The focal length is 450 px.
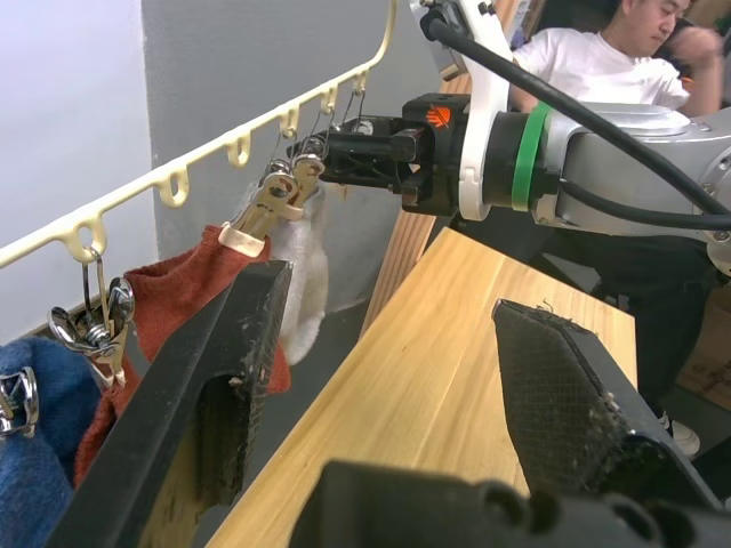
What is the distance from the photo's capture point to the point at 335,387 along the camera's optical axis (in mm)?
392

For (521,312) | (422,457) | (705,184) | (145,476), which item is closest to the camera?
(145,476)

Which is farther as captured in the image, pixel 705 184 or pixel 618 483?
pixel 705 184

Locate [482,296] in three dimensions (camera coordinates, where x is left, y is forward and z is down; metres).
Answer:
(-0.138, 0.523, 0.027)

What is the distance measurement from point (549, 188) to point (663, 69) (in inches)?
43.54

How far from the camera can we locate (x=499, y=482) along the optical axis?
61mm

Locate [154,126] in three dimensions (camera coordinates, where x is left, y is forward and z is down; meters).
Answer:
(0.434, 0.920, -0.304)

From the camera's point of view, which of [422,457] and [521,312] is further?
[422,457]

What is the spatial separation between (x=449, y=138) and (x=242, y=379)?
183 millimetres

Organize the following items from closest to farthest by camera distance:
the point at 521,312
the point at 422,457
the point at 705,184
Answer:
1. the point at 521,312
2. the point at 705,184
3. the point at 422,457

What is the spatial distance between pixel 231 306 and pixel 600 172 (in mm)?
189

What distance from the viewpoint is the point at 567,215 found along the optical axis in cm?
21.7

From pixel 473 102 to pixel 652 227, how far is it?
101 mm

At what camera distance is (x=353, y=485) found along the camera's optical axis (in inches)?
2.21

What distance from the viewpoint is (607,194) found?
206mm

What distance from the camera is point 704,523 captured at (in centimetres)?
5.7

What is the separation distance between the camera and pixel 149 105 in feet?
2.93

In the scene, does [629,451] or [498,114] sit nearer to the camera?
[629,451]

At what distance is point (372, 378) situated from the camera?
1.362 ft

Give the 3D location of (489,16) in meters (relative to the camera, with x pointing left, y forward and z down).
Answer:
(-0.055, 0.195, -0.113)

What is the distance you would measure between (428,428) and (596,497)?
0.34 metres

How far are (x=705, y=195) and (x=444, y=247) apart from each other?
407mm

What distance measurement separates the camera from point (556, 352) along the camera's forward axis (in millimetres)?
80
